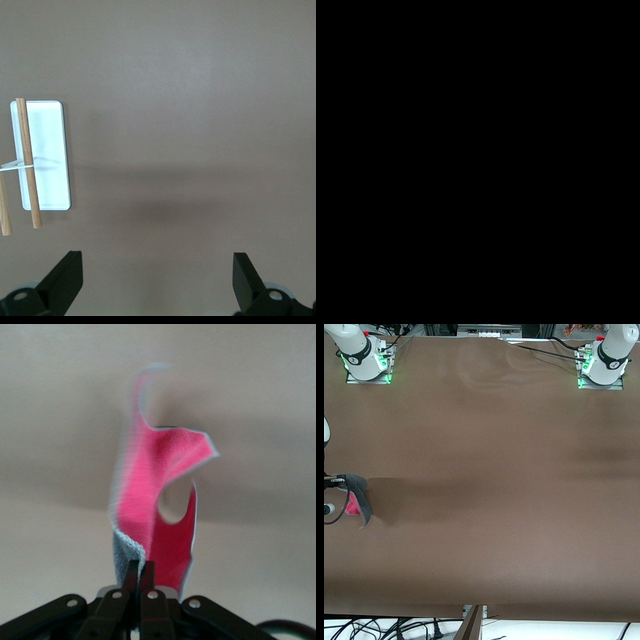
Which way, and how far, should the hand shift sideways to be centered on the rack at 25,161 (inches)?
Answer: 10.3 inches to the left.
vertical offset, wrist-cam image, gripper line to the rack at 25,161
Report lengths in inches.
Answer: 1.4 inches up.
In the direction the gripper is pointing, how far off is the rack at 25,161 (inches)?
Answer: 11.8 inches.
